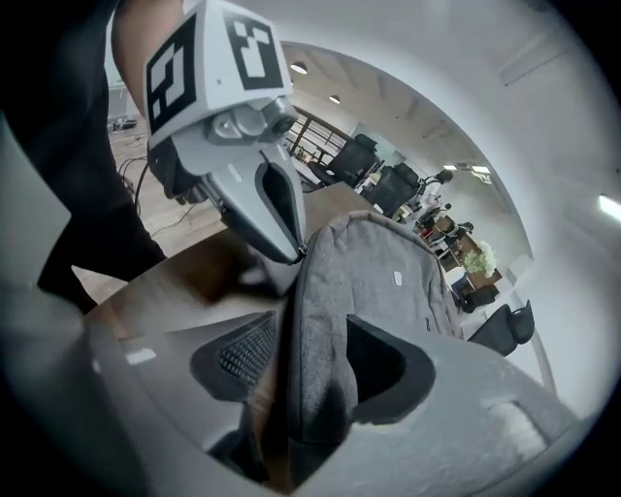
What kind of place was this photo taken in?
It was taken indoors in an office-like room with desks and chairs in the background.
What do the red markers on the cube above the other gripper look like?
The markers on that cube are not red; they are black and white square patterns.
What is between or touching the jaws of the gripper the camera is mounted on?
The near gripper's jaws are around the edge of a grey fabric bag.
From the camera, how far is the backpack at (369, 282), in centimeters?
18.6 cm
